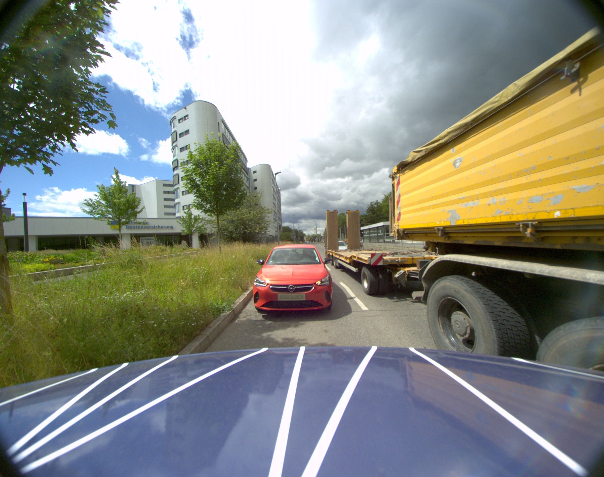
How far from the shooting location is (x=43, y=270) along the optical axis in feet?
33.7

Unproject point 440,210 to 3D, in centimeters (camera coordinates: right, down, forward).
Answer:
(152, -34, 236)

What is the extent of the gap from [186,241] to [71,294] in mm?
37641

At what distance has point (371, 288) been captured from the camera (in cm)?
528

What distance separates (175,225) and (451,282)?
41.2m

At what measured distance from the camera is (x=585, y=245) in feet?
3.97

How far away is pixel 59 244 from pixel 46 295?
61711mm

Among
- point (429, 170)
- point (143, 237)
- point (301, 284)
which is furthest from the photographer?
point (143, 237)

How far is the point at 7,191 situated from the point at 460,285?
23274 mm

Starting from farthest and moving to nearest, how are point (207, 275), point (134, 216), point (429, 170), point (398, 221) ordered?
point (134, 216) > point (207, 275) > point (398, 221) > point (429, 170)

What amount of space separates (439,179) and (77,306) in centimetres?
668

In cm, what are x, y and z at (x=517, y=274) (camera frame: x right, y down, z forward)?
(207, 32, 205)

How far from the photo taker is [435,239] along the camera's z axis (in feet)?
8.60

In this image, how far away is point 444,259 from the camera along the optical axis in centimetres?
280

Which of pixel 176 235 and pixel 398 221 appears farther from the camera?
pixel 176 235

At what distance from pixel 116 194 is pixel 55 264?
637 centimetres

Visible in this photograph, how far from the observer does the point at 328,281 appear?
4.50 m

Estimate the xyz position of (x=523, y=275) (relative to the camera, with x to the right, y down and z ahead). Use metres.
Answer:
(2.06, 0.32, 1.99)

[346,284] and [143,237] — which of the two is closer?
[346,284]

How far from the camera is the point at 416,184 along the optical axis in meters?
2.84

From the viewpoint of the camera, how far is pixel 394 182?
3.37 metres

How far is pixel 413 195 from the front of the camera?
2.92 m

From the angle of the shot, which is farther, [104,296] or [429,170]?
[104,296]
